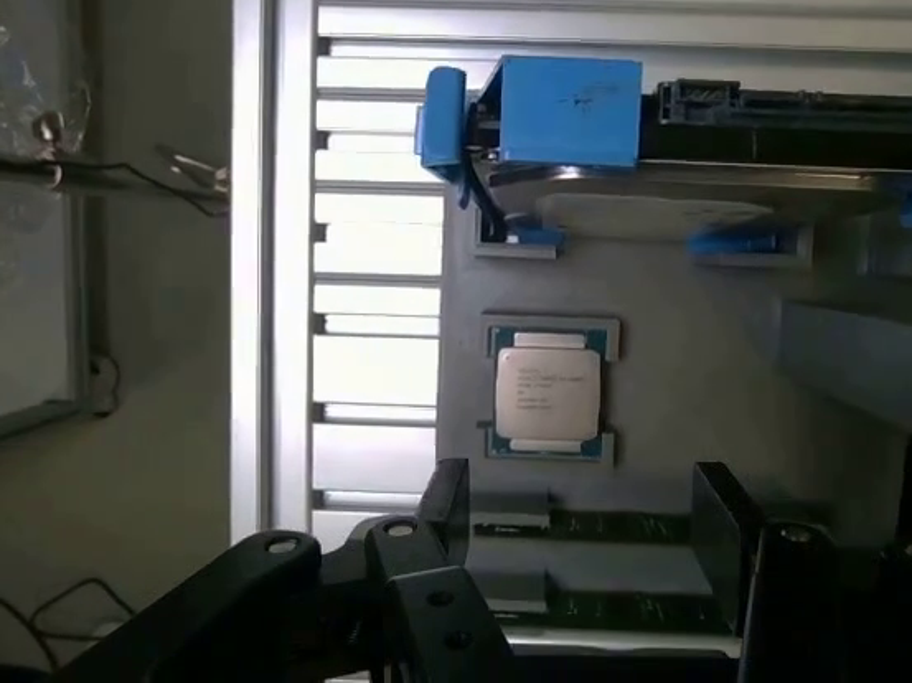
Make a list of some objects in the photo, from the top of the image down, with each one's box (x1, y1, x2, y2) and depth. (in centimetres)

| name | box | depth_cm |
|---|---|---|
| blue plastic bracket | [480, 56, 643, 168] | 11.9 |
| blue plastic bracket | [414, 68, 467, 183] | 11.6 |
| green circuit board | [473, 510, 689, 546] | 26.7 |
| green circuit board | [495, 591, 729, 635] | 27.2 |

